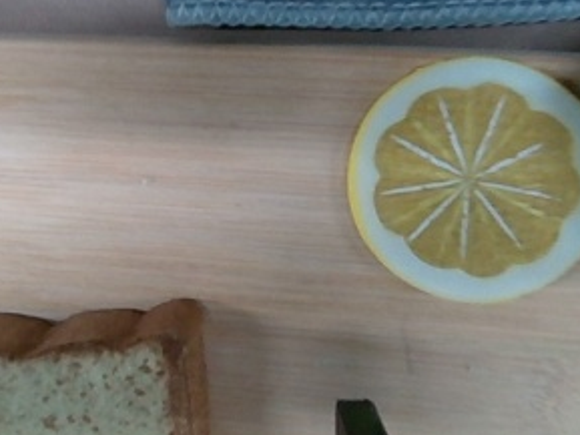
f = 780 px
For the slowest grab of the cutting board near 47,177, should the gripper parked at the right or left edge of the picture be used?

right

In the picture, is moving to the cutting board near 47,177 from the centre a move away from or towards the right edge?

away from

